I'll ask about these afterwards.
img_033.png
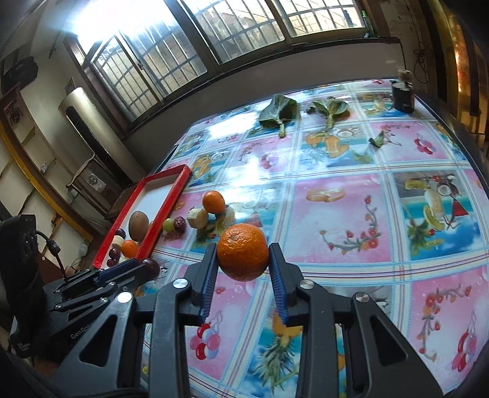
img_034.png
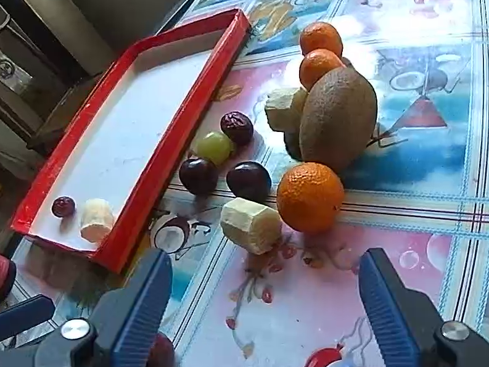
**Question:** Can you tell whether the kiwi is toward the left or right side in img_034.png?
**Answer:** right

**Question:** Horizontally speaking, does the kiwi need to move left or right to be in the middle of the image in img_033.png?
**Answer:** right

